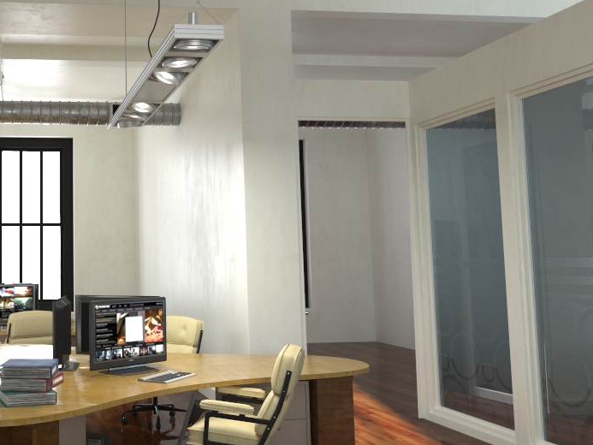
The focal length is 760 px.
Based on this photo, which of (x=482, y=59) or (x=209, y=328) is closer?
(x=482, y=59)

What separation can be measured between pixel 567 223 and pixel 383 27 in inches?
171

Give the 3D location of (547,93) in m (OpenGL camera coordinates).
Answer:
(1.89, 1.02, -6.58)

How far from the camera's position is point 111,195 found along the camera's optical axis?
14.0 metres

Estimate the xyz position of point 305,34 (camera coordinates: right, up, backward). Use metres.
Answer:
(0.12, 2.39, -9.93)

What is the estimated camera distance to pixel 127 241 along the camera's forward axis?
1405 cm

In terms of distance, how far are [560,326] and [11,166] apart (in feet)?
56.6

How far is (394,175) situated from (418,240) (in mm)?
6768

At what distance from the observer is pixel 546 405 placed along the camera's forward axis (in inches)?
263

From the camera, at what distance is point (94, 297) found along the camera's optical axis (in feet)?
20.8

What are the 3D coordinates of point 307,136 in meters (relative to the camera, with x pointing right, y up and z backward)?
(0.20, 1.70, -15.44)

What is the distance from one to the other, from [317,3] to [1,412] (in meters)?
5.54

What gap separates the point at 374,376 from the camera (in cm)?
1096

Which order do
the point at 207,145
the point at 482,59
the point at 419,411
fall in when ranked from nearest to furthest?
the point at 482,59 < the point at 419,411 < the point at 207,145

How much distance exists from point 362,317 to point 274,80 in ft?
28.0

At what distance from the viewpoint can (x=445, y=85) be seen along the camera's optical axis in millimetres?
7730

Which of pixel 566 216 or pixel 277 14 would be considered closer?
pixel 566 216

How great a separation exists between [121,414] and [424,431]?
9.55 ft

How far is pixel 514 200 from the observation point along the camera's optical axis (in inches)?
270

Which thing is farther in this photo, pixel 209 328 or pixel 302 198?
pixel 302 198

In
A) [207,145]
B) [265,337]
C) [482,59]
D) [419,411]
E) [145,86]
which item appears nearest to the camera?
[145,86]

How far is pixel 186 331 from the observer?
7.58 m

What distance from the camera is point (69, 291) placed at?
13792 millimetres
